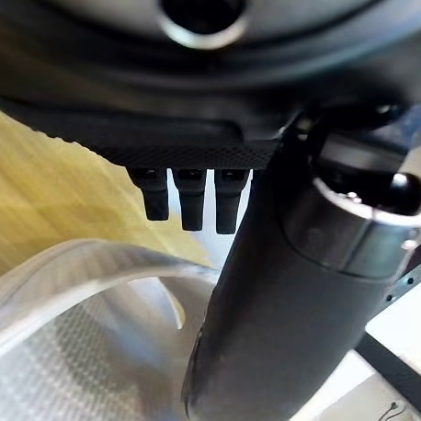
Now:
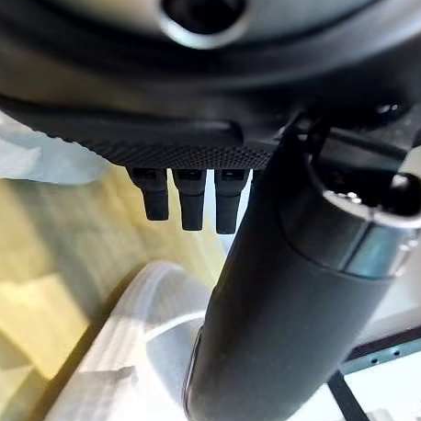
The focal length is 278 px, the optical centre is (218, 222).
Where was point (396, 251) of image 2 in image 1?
on the gripper
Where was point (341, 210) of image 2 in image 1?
on the gripper
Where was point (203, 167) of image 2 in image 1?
on the gripper
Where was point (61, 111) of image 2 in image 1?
on the gripper
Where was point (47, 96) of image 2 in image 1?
on the gripper
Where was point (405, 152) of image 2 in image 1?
on the gripper
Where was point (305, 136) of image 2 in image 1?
on the gripper
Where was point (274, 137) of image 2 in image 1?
on the gripper
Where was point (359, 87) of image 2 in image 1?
on the gripper
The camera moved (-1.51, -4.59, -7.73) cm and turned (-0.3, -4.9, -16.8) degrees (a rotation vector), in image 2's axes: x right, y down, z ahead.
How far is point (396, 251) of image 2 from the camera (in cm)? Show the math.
In image 1: it moves with the camera, so can't triangulate
Depth by eye: about 4.8 cm
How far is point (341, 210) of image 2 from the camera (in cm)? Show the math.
In image 1: it moves with the camera, so can't triangulate
Depth by eye: about 4.5 cm
